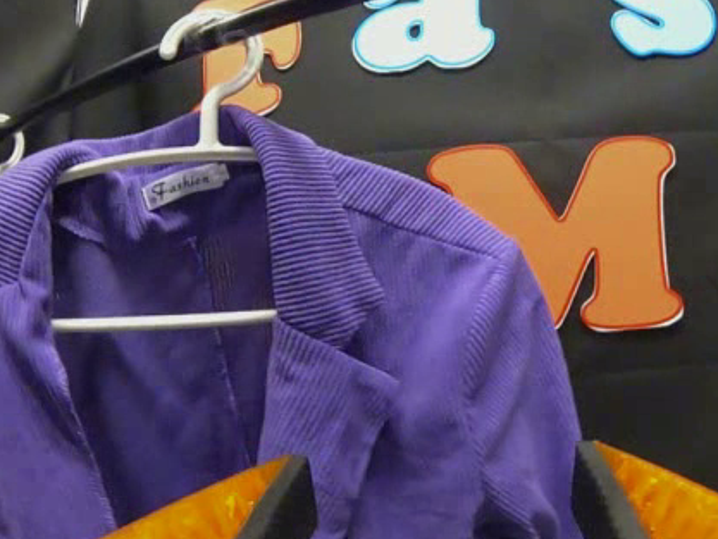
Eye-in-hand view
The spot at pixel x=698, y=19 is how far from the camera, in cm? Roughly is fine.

71 cm

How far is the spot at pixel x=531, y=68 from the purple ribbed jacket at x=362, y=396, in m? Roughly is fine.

0.72 m

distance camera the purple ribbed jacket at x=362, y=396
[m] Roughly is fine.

0.30 m

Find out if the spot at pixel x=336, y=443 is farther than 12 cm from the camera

Yes

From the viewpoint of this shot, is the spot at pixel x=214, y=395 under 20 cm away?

No

